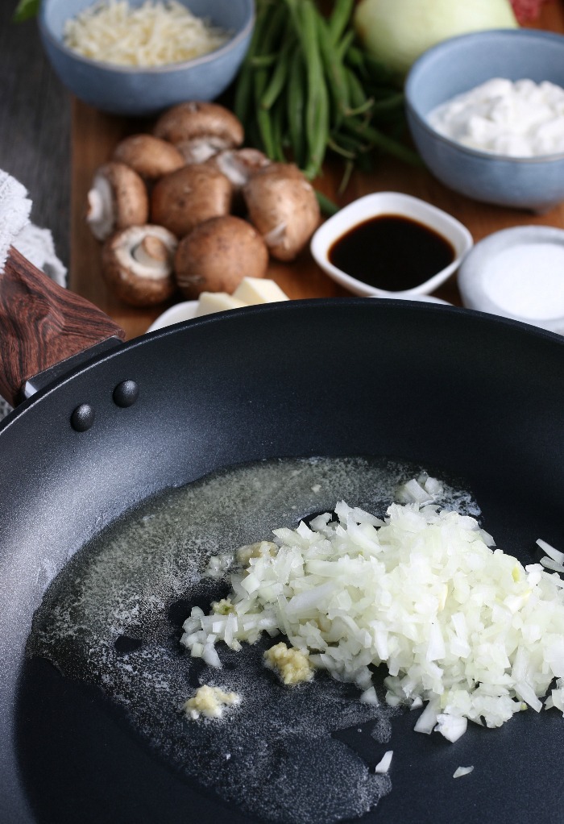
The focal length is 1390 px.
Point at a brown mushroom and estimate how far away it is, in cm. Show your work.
Location: (283, 209)
Endpoints: (271, 163), (295, 256)
Apparent size = √((295 − 271)² + (256 − 163)²) = 96 px
True size ≈ 4.8 cm
Distance = focal length × true size / apparent size = 1390 × 4.8 / 96 = 69.5 cm
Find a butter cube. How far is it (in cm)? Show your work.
Location: (259, 291)
Endpoints: (234, 290), (288, 296)
Apparent size = √((288 − 234)² + (296 − 290)²) = 54 px
True size ≈ 2.4 cm
Distance = focal length × true size / apparent size = 1390 × 2.4 / 54 = 61.8 cm
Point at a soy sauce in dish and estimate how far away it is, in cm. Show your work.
Location: (391, 252)
Endpoints: (329, 252), (454, 254)
Apparent size = √((454 − 329)² + (254 − 252)²) = 125 px
True size ≈ 6.3 cm
Distance = focal length × true size / apparent size = 1390 × 6.3 / 125 = 70.1 cm
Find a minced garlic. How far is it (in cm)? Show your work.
Location: (210, 702)
Endpoints: (184, 708), (239, 696)
Apparent size = √((239 − 184)² + (708 − 696)²) = 56 px
True size ≈ 2.2 cm
Distance = focal length × true size / apparent size = 1390 × 2.2 / 56 = 54.6 cm
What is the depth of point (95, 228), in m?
0.710
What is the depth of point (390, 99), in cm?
76.5
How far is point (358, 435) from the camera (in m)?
0.605
